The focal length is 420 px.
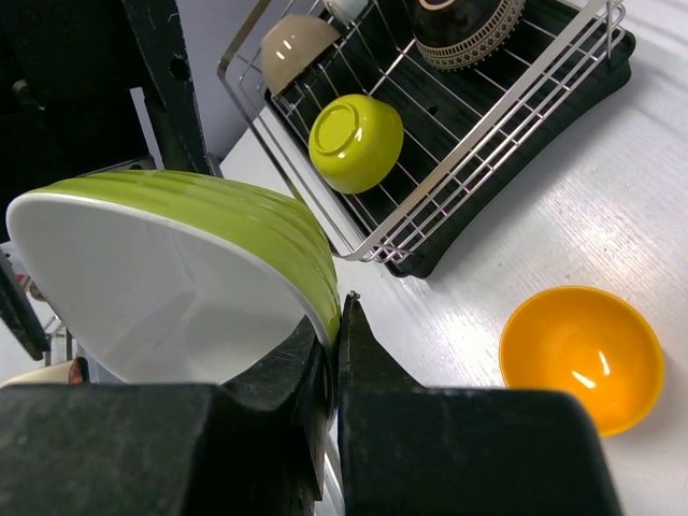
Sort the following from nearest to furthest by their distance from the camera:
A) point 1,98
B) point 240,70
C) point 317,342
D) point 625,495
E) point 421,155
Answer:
point 317,342
point 1,98
point 625,495
point 421,155
point 240,70

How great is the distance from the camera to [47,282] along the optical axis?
0.450 feet

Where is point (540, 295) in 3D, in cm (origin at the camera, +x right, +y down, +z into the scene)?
(15.1, 3.2, 34.0)

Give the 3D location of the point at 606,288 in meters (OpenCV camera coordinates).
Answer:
(0.218, 0.028, 0.360)

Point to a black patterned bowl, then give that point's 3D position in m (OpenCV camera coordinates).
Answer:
(462, 24), at (0.101, -0.214, 0.386)

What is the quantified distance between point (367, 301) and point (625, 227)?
0.913 feet

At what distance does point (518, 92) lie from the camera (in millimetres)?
300

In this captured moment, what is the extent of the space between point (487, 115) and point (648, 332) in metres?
0.188

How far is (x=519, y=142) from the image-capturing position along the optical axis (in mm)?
373

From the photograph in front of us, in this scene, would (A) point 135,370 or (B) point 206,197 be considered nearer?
(B) point 206,197

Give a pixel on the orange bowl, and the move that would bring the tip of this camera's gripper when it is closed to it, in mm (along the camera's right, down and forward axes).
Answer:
(581, 355), offset (193, 63, 195)

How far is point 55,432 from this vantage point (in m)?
0.031

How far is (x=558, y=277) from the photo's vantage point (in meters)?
0.386

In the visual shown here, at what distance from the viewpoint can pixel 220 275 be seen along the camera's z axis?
6.60 inches

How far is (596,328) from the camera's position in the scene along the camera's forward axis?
13.30 inches

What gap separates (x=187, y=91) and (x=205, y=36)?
23.01 inches

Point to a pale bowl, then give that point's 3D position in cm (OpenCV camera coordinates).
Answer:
(296, 48), at (-6.5, -23.8, 48.3)

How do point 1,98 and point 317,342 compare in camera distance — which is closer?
point 317,342

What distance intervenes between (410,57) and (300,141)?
0.608 ft

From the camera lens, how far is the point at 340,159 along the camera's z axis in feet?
1.450
